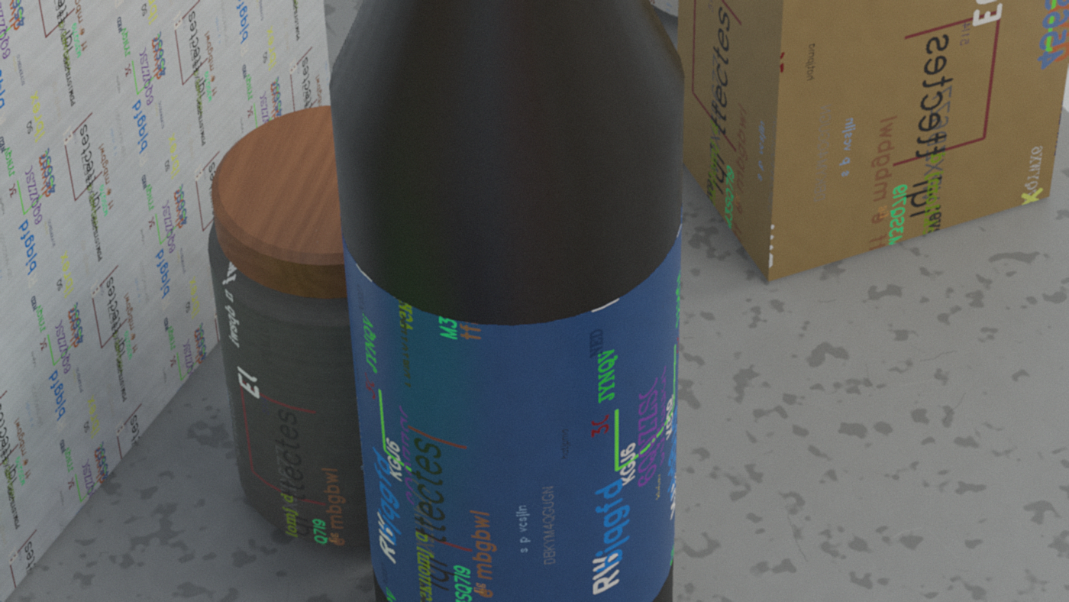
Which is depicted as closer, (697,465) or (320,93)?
(697,465)

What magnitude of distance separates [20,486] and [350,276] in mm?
154

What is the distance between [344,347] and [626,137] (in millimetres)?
141

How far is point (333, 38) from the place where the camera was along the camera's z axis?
2.929 feet

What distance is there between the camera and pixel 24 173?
66.1 cm

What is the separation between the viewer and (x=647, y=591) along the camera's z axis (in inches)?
25.73

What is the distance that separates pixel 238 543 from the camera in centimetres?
72.9

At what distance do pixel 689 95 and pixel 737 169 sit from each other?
34mm

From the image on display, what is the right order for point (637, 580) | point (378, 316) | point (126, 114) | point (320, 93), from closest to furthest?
point (378, 316), point (637, 580), point (126, 114), point (320, 93)

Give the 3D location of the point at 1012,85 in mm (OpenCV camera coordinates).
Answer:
(140, -63, 787)

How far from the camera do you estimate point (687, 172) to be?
2.753 ft

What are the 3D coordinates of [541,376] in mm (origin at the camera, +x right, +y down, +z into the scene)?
(2, 16, 583)

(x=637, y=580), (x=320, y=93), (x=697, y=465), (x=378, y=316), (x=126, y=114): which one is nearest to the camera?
(x=378, y=316)

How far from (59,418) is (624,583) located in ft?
0.549

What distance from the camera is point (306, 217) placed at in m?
0.664

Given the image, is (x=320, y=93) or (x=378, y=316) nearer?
(x=378, y=316)

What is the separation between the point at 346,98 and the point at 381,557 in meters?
0.138

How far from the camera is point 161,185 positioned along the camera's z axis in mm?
727

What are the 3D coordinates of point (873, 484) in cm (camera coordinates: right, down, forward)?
(9.3, 5.0, 74.1)

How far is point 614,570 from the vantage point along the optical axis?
2.087 ft

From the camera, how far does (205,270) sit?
0.765 meters

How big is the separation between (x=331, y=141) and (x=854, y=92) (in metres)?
0.164
